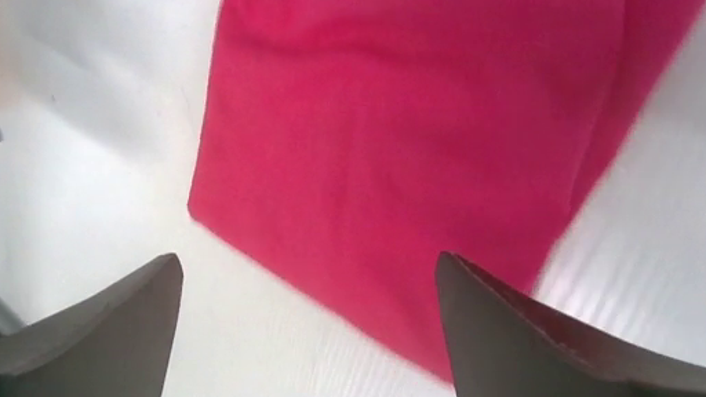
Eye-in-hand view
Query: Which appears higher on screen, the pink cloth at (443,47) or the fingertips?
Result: The pink cloth at (443,47)
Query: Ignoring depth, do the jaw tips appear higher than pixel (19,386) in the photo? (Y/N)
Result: Y
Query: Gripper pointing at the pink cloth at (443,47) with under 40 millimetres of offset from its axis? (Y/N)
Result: N
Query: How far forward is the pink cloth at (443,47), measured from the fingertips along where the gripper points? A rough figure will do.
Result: Around 12 centimetres
